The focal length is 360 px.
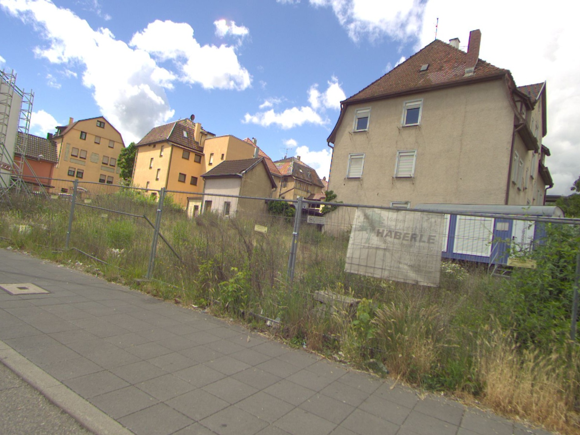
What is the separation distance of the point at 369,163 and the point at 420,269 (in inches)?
744

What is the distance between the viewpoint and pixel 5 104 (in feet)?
63.8

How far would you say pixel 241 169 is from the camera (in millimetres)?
25728

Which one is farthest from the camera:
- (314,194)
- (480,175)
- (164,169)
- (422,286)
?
(314,194)

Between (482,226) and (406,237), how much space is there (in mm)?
12392

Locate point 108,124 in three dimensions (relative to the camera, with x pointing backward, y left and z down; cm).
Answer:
(-6220, 3148, -1552)

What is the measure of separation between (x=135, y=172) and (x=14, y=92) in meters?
34.9

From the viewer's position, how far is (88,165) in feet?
198

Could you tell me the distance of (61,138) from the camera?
193ft

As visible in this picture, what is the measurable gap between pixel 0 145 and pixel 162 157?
30.9 m

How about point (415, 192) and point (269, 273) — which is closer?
point (269, 273)

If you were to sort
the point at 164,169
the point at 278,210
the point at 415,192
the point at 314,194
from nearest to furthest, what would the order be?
1. the point at 415,192
2. the point at 278,210
3. the point at 164,169
4. the point at 314,194

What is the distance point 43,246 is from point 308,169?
63566 millimetres

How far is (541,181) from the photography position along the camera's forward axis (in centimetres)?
2521

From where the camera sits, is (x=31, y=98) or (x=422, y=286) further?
(x=31, y=98)

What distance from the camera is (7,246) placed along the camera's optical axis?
9.64m

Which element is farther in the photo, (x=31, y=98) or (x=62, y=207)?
(x=31, y=98)

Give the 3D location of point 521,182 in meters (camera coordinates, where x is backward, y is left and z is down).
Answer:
(-20.00, -12.87, -1.88)

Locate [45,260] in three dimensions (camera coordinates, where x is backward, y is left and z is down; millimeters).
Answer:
(-8527, 5877, 1007)

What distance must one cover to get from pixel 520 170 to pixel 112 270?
66.3 feet

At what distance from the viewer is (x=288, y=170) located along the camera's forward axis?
67355 mm

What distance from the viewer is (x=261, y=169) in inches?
1034

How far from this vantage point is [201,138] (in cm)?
5207
